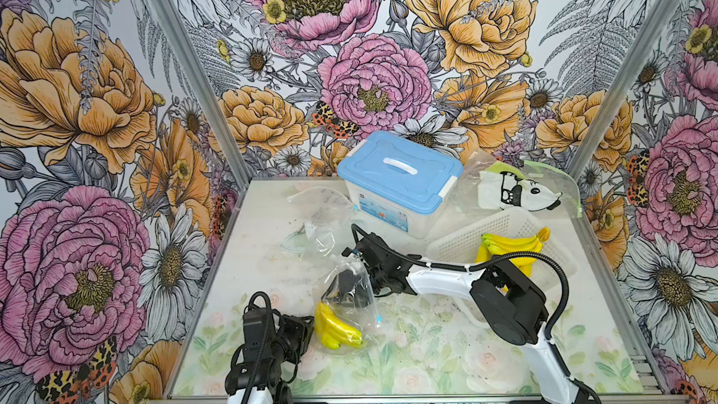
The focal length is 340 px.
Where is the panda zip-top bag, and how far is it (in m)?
(544, 187), 1.053 m
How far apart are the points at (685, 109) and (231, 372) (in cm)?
110.9
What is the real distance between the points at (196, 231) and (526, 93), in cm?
105.2
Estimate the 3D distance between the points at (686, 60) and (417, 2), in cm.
64.0
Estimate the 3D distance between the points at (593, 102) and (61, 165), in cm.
129.6
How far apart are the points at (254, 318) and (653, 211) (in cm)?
98.9
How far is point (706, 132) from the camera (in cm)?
73.8
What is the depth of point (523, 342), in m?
0.549
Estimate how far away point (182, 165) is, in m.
0.916
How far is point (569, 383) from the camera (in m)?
0.635
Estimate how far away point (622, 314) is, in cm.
94.7
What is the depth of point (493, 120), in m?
1.105
